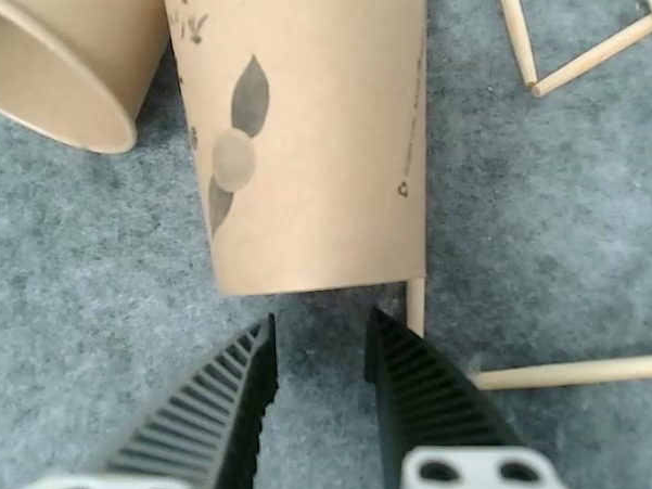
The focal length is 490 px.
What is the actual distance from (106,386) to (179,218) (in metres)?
0.050

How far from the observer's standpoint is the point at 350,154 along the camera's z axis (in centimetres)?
8.6

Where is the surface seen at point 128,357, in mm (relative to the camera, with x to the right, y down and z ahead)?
(-55, 31, 137)

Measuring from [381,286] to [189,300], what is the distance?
0.053 meters

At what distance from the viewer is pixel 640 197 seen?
12.5cm

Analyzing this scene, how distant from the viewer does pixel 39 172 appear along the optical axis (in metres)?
0.148

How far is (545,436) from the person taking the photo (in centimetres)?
12.2

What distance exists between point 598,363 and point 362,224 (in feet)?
0.240

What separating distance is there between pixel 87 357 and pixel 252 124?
0.299ft

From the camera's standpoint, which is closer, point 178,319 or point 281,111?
point 281,111

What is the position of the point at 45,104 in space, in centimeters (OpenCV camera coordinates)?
(-8.3, -4.1, 14.4)

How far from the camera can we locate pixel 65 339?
0.140 metres

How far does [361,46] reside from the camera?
8.4cm

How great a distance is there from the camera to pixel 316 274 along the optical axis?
0.086m

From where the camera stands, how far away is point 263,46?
0.085 metres

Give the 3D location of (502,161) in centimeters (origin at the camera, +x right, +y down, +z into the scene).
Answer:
(4.7, -2.2, 13.1)

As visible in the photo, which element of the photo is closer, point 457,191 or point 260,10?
point 260,10

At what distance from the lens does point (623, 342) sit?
0.401 feet

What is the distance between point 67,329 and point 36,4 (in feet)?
0.284

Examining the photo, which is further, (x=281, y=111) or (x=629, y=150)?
(x=629, y=150)
